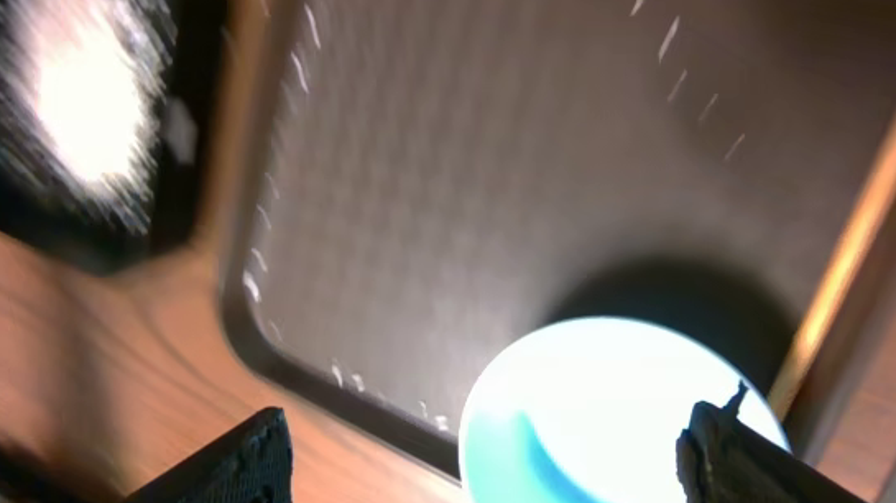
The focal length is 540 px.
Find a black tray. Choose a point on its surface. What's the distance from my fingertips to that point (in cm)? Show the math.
Where the fingertips would meet: pixel (475, 451), depth ≈ 9.5 cm
Black tray: pixel (544, 153), depth ≈ 24.0 cm
Forward = object depth - fingertip depth = 24.0 - 9.5 = 14.5 cm
Right of the fingertips ≈ 3.1 cm
Down from the fingertips ≈ -8.1 cm
Distance = √(forward² + right² + down²) = √(14.5² + 3.1² + (-8.1)²) = 16.9 cm
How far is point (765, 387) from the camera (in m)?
0.22
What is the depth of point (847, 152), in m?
0.20
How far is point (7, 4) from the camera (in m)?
0.35
